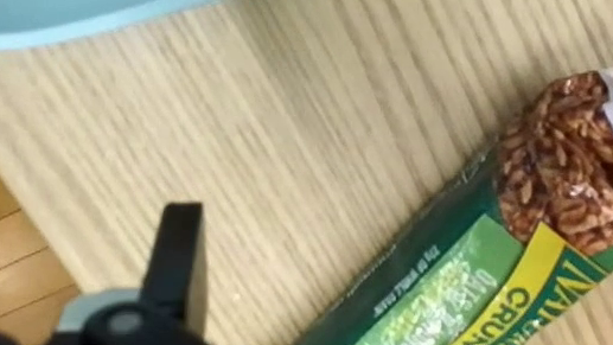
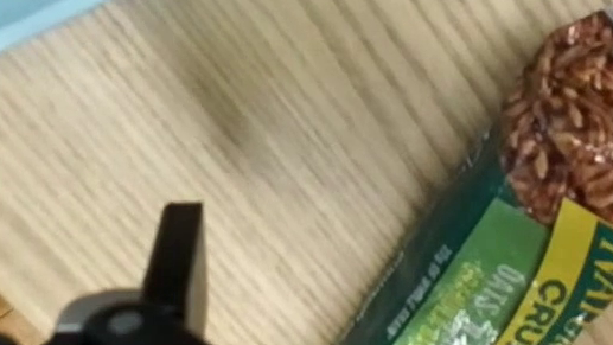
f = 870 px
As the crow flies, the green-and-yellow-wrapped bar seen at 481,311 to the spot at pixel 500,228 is 0.018m.
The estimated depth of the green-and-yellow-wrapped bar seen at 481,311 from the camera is 0.181m.
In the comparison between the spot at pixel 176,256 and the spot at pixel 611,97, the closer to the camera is the spot at pixel 176,256.
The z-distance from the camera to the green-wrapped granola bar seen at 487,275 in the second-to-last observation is 0.210m.
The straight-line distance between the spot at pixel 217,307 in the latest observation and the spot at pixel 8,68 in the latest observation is 0.073m.
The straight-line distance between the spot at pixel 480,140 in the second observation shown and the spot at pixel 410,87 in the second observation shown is 0.019m.
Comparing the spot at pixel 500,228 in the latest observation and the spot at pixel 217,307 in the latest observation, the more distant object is the spot at pixel 217,307 in the latest observation.
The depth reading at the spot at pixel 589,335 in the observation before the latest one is 0.241m.
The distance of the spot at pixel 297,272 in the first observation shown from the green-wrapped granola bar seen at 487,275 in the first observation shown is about 0.052m.
